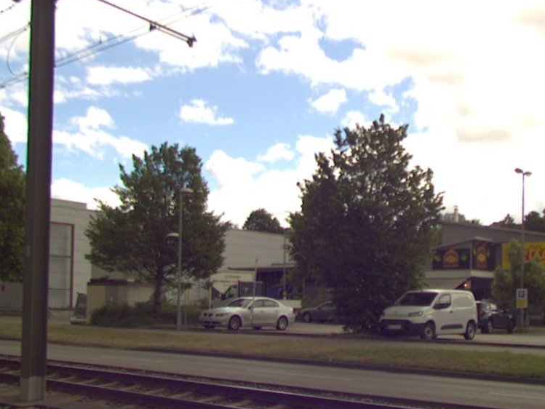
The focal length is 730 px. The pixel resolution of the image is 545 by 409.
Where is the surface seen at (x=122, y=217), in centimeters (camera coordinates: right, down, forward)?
(-717, 62, 3538)

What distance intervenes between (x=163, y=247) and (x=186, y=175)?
4031mm

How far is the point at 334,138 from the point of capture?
1120 inches

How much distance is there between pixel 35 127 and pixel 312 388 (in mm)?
6191

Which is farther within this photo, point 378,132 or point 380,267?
point 378,132

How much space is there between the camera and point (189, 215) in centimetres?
3492

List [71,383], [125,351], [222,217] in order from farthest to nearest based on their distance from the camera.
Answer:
[222,217] > [125,351] > [71,383]

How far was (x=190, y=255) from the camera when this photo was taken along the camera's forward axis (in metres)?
34.5

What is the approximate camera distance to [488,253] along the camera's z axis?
168 feet

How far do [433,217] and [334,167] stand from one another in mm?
4177

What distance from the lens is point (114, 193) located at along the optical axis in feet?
118

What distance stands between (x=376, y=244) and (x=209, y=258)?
12203mm

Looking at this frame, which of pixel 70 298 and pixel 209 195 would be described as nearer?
pixel 209 195

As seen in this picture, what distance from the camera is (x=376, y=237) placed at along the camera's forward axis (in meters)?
25.0

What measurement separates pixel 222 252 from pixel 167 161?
5150 mm

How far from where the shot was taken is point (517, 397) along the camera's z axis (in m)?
11.8

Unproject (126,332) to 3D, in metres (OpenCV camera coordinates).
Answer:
(-6.51, 5.58, 32.29)

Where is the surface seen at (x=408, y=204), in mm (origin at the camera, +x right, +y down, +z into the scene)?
(4978, -11, 26453)

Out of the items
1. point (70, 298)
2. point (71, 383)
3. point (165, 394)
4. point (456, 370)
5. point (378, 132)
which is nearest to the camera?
point (165, 394)

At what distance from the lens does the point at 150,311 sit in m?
36.2

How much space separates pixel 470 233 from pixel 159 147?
88.4 ft

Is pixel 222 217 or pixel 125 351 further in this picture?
pixel 222 217

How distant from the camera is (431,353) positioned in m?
19.2
